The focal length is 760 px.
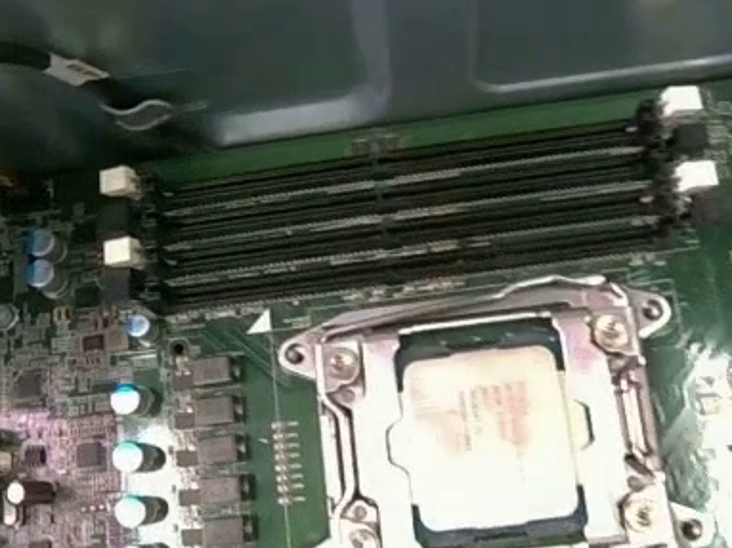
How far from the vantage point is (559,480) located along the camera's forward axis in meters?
0.180

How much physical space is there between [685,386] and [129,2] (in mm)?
159

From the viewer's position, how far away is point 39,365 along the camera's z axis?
20.8 cm

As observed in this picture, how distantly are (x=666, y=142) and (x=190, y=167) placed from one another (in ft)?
0.422

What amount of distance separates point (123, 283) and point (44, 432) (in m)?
0.048

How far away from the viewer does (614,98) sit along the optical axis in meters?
0.214

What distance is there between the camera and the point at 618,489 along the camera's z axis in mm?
180

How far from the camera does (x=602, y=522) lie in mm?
177

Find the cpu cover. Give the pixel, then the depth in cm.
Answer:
(346, 359), 19.5 cm

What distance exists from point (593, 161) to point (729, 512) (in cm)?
9.7

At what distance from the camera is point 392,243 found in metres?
0.207

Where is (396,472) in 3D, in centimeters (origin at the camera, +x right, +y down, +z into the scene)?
(0.8, 5.0, 18.6)

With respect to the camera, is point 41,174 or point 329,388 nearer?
point 329,388

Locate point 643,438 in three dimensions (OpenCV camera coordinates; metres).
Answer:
(0.069, 0.041, 0.184)

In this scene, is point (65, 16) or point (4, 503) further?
point (4, 503)

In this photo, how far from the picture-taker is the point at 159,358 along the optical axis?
205 mm

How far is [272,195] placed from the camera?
8.46 inches

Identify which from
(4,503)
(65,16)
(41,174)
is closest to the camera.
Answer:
(65,16)
